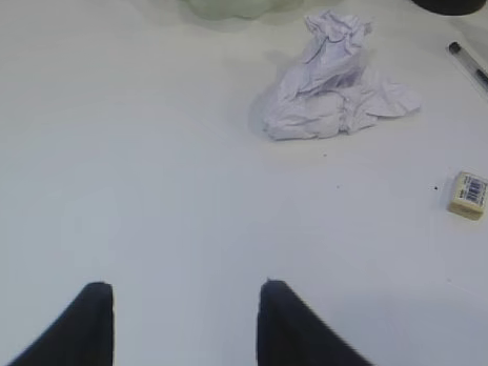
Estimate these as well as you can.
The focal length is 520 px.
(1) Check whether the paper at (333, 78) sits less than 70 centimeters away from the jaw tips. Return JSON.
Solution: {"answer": true}
